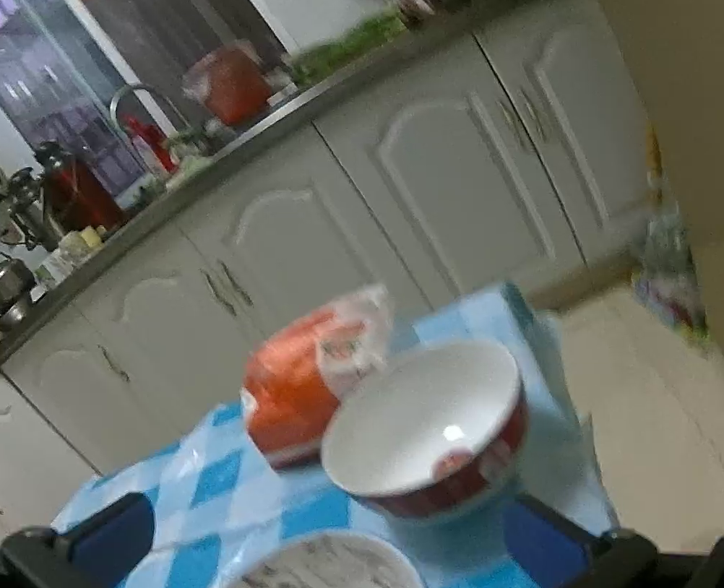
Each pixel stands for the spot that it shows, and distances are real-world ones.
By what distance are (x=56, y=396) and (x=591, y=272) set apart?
1445 millimetres

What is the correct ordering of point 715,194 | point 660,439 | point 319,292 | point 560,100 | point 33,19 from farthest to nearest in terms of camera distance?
point 33,19 > point 319,292 > point 560,100 > point 660,439 > point 715,194

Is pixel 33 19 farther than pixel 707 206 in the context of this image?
Yes

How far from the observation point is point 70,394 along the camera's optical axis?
1338mm

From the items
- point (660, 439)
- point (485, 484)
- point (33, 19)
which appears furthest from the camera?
point (33, 19)

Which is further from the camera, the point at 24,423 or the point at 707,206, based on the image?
the point at 24,423

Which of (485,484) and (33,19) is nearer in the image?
(485,484)

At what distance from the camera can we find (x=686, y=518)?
656 millimetres

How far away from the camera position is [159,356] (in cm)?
128.9

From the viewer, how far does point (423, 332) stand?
427 mm

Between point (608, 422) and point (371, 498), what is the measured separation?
832 millimetres

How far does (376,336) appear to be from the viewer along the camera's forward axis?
0.34m

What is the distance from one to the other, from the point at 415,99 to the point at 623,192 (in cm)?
50.8

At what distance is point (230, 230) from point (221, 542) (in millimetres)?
906

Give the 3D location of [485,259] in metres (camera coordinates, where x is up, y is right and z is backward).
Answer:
(0.080, 0.275, -1.190)

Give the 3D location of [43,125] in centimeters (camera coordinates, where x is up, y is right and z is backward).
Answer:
(63.7, -110.0, -161.7)

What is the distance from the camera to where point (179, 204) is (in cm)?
112.5

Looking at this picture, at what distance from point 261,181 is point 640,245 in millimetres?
862

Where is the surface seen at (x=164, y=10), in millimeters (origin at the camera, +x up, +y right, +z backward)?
(935, -610, -1493)

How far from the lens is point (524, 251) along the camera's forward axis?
118.0cm

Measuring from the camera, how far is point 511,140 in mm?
1082

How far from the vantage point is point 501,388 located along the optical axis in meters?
0.27

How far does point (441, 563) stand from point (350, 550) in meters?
0.06
